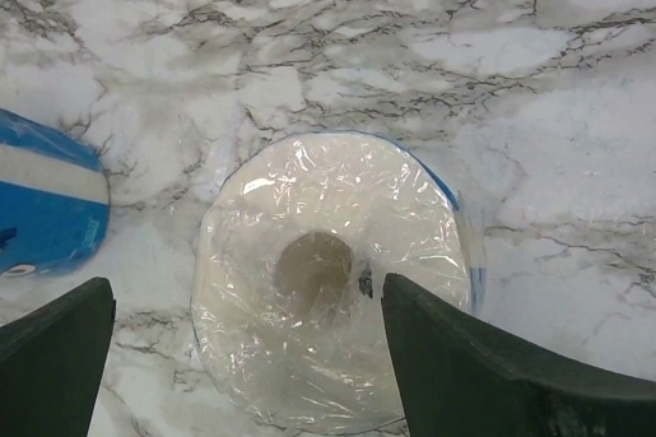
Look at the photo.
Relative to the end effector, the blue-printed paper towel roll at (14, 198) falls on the left.
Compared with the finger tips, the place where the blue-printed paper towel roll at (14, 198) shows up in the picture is higher.
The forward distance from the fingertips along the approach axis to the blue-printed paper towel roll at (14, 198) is 11.1 cm.
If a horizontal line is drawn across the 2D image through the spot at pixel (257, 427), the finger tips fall above it.
